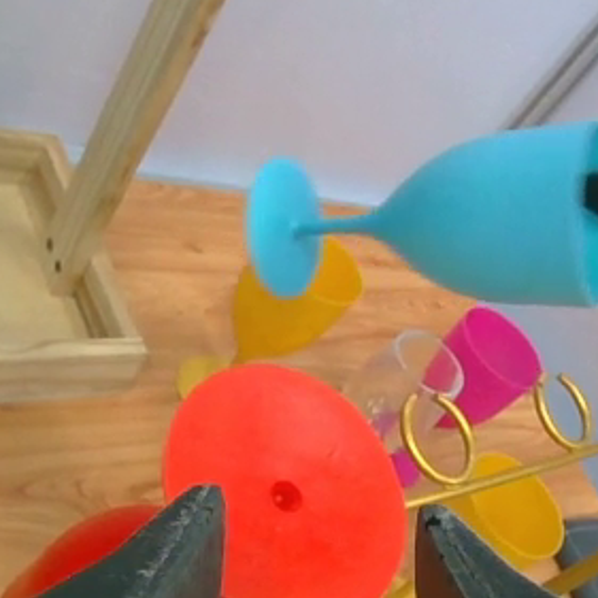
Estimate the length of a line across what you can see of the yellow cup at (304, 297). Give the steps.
Physical span ≈ 10.3 cm
Opposite edges: (232, 322), (361, 278)
Span in the image = √((361 - 232)² + (322 - 278)²) = 136 px
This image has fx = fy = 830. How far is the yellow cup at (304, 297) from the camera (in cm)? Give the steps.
Depth = focal length · physical span / span in the image = 830 · 10.3 / 136 = 62.9 cm
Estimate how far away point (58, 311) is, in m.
0.66
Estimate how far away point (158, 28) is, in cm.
52.7
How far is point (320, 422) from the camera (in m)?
0.24
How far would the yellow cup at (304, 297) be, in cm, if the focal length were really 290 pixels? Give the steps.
Depth = focal length · physical span / span in the image = 290 · 10.3 / 136 = 22.0 cm
